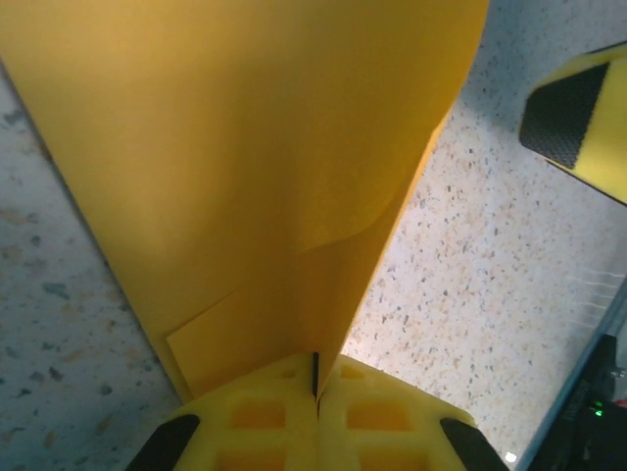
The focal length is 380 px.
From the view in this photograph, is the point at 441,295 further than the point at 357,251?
Yes

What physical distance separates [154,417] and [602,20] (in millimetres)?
330

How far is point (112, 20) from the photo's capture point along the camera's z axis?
2.47 inches

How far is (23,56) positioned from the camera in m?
0.06

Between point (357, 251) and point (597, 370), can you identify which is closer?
point (357, 251)

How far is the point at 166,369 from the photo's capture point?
0.252 feet

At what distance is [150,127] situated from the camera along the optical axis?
0.07 metres

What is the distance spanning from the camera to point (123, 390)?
0.07 metres

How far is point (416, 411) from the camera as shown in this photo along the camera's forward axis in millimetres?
64

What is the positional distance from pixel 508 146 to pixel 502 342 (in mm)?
97

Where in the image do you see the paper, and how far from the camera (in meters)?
(245,147), 0.082 meters

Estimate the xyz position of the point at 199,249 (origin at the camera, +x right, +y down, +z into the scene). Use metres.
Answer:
(-0.023, 0.003, 0.078)

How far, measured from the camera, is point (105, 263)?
0.07 metres

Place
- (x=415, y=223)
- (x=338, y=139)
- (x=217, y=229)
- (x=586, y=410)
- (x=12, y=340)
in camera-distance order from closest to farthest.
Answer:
(x=12, y=340) → (x=217, y=229) → (x=338, y=139) → (x=415, y=223) → (x=586, y=410)

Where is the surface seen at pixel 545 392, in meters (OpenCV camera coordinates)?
(0.153, 0.104, 0.250)

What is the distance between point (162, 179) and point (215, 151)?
0.01m

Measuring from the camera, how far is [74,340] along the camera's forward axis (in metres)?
0.07
